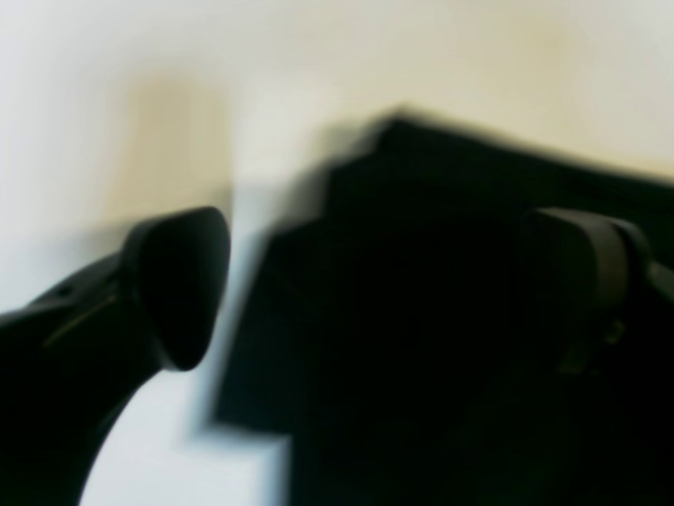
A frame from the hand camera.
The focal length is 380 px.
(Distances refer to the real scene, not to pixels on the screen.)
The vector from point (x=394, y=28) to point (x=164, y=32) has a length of 6.8 cm.
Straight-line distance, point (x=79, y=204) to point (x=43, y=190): 0.9 cm.
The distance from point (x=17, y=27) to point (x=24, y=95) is 1.9 cm.
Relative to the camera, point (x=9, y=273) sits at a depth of 10.7 cm.
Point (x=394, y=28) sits 12.2 cm from the camera.
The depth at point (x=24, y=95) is 11.0 cm.
